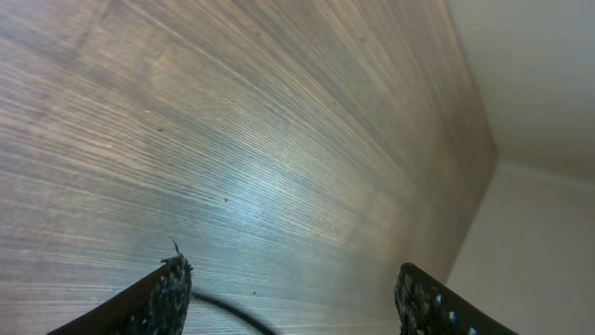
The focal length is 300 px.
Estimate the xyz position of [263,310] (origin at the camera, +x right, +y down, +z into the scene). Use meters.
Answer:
(-0.040, 0.164, 0.347)

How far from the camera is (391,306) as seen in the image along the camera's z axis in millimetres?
606

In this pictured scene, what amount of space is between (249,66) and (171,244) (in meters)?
0.161

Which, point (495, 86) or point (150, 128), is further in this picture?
point (495, 86)

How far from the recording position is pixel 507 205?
0.811 metres

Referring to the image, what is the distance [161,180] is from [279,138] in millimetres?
115

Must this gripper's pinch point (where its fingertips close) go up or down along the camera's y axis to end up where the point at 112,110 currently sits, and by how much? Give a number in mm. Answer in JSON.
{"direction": "up", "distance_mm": 72}

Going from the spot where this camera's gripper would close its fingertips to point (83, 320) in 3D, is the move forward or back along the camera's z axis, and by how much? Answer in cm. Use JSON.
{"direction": "back", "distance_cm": 3.8}

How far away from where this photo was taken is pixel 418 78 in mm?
439

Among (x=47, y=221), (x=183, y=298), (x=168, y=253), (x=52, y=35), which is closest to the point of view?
(x=183, y=298)

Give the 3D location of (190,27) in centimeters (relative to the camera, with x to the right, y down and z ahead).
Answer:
(-7.7, -10.0, 21.3)

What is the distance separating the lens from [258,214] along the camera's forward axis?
303 mm

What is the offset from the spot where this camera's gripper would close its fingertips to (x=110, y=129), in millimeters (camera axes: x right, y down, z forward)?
(-123, -59, 101)

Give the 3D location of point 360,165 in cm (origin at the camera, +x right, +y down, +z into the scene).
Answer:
(8.1, -0.4, 39.8)

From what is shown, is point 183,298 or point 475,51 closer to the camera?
point 183,298

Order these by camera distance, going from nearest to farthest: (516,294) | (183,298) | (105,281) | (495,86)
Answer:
(183,298), (105,281), (495,86), (516,294)

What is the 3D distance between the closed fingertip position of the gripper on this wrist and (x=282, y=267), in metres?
0.266

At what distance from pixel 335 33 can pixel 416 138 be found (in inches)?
9.74

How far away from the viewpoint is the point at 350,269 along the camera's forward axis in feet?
1.491

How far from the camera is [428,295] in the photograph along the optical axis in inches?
2.90

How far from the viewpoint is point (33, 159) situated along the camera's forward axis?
175 mm

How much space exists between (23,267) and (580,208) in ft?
3.295

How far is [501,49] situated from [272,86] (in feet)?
1.371

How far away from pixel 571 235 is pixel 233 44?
88.3 centimetres

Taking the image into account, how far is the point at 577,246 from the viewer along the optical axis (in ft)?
2.285

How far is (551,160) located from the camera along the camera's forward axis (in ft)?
2.348

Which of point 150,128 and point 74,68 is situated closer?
point 74,68
